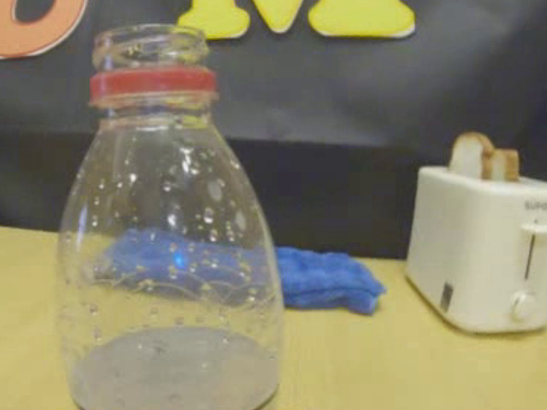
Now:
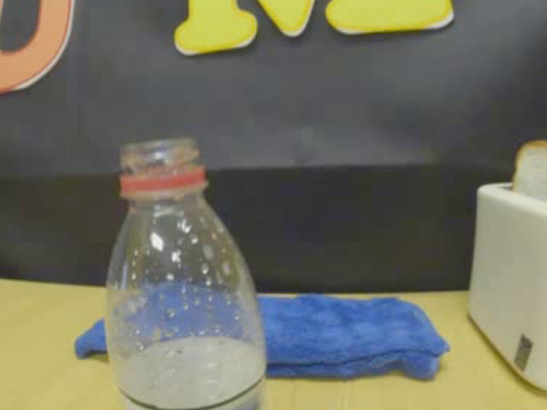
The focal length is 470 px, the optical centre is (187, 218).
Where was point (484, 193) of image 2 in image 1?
[424, 172]
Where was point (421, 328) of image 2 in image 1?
[363, 275]
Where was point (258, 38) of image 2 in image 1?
[248, 32]
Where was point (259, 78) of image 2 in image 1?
[245, 65]
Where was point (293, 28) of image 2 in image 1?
[279, 26]
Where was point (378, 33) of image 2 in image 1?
[350, 36]
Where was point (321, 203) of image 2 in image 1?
[286, 173]
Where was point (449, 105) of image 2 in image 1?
[402, 100]
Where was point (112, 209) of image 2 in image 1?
hidden
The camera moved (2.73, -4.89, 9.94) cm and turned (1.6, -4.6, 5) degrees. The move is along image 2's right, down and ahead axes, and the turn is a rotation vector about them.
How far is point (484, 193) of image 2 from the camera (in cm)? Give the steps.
Match in image 1: (424, 172)
Lens distortion: too large to triangulate
Depth ≈ 41.7 cm
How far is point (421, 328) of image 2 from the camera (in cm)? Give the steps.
Match in image 1: (363, 275)
Lens distortion: too large to triangulate
Depth ≈ 40.4 cm
